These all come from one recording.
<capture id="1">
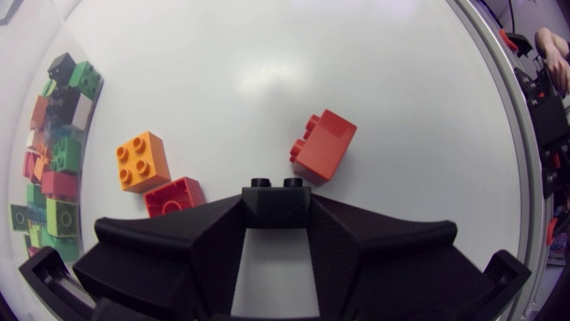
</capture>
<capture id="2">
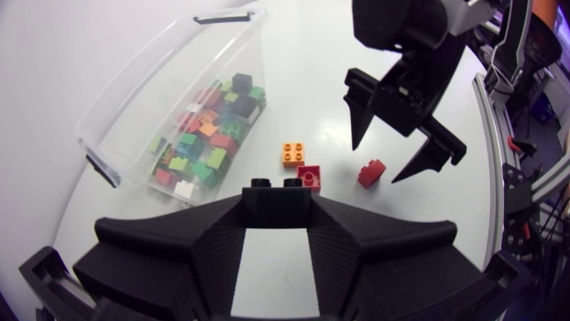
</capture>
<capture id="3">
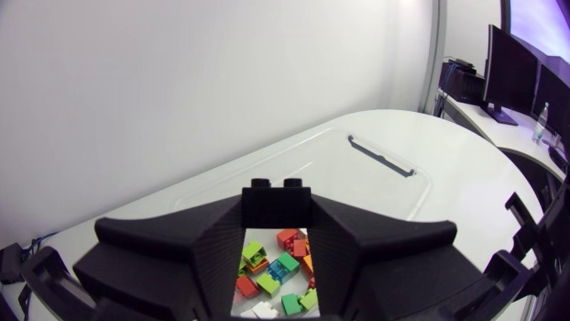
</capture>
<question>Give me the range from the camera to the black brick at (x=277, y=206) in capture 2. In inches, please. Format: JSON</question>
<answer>{"estimate_in": 3.8}</answer>
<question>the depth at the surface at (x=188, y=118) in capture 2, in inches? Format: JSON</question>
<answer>{"estimate_in": 7.3}</answer>
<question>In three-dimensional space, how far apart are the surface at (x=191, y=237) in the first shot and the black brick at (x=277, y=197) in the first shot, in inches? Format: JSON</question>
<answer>{"estimate_in": 2.1}</answer>
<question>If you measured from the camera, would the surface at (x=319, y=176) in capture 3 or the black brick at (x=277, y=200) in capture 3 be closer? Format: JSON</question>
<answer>{"estimate": "black brick at (x=277, y=200) in capture 3"}</answer>
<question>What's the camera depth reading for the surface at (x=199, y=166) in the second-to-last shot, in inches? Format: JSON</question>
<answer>{"estimate_in": 9.3}</answer>
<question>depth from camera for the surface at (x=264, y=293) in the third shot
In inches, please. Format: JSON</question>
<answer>{"estimate_in": 10.8}</answer>
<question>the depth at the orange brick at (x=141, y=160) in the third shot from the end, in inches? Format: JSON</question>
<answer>{"estimate_in": 4.1}</answer>
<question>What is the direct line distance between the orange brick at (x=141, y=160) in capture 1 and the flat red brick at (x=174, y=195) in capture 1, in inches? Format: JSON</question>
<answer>{"estimate_in": 1.2}</answer>
